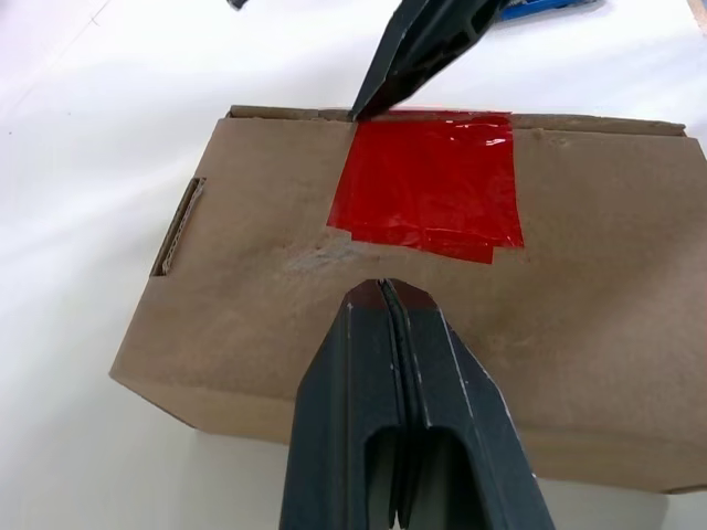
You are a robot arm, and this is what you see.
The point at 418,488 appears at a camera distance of 6 centimeters.
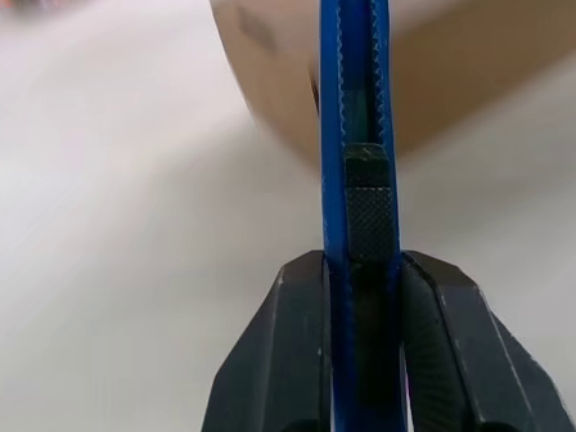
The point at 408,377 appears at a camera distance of 8 centimeters.
